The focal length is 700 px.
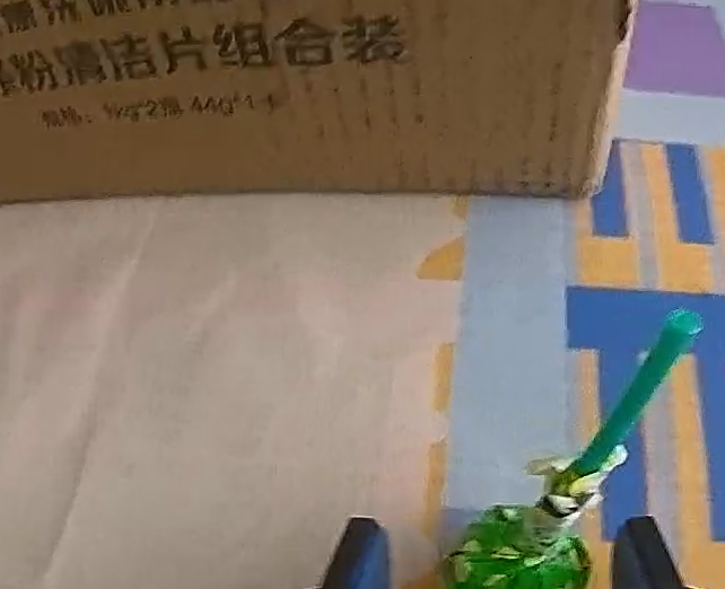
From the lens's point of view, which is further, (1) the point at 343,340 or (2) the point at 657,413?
(1) the point at 343,340

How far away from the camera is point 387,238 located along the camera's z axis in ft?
0.580

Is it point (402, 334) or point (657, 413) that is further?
point (402, 334)

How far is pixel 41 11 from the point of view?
14.3cm

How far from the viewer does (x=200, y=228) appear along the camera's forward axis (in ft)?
0.621

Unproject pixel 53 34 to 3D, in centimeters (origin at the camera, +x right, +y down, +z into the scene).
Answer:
(-7.7, -6.2, 14.8)

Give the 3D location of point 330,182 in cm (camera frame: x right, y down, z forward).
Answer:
(-0.9, -2.9, 18.2)

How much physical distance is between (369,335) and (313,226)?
0.038 meters

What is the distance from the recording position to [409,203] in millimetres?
182

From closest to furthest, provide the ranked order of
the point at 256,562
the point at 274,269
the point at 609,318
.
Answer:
the point at 256,562 < the point at 609,318 < the point at 274,269

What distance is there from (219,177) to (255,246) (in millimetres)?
23

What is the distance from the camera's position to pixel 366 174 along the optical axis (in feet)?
0.583

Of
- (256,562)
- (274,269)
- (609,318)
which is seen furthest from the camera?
(274,269)

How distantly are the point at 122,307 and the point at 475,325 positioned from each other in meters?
0.093

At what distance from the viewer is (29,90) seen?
0.164m

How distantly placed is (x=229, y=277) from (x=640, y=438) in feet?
0.353

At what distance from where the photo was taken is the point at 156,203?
198 mm

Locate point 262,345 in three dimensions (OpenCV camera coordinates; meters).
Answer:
(-0.024, 0.012, 0.164)

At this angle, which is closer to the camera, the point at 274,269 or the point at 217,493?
the point at 217,493

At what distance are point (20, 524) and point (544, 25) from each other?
16.0cm

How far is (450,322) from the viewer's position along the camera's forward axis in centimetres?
16.0

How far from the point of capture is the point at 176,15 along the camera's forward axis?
0.141m

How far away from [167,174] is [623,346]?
129 mm
